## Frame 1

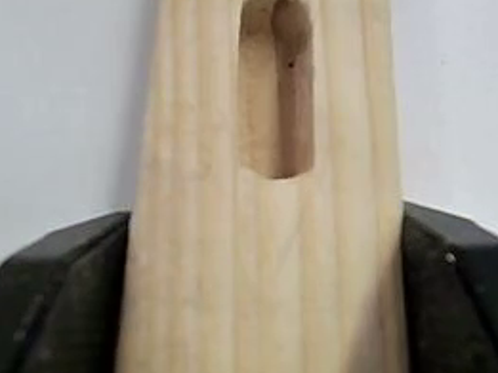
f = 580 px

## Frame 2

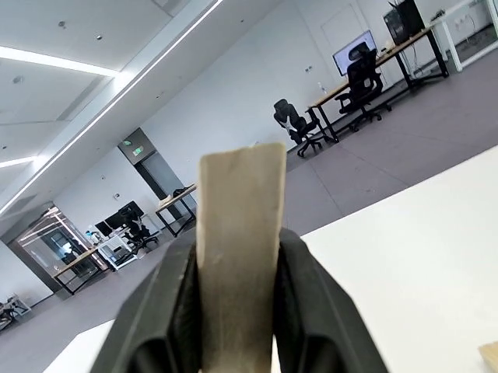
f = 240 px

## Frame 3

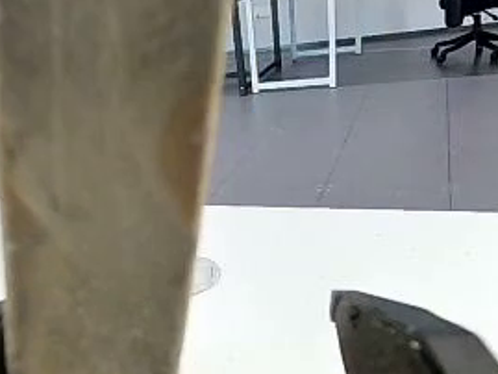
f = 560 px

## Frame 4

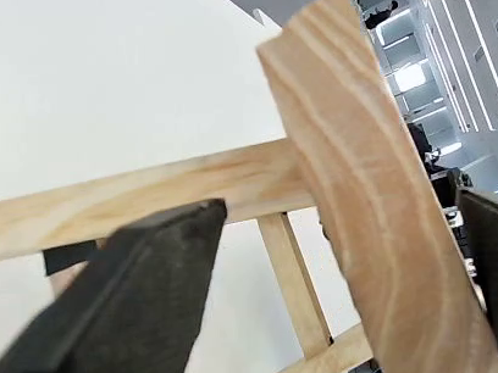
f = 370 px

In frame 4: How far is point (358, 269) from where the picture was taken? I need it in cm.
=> 9.3
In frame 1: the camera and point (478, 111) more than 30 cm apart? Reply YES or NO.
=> NO.
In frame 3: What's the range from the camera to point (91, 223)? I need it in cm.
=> 6.1
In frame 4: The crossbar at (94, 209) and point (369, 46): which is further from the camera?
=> crossbar at (94, 209)
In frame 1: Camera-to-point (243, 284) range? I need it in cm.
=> 8.0
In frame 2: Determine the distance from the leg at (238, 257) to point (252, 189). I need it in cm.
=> 2.0
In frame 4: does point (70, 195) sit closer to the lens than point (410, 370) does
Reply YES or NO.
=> NO.
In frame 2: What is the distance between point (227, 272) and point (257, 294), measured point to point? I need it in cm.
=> 1.1
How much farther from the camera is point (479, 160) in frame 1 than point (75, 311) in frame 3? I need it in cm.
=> 5.0
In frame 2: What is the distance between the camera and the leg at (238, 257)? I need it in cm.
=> 6.7
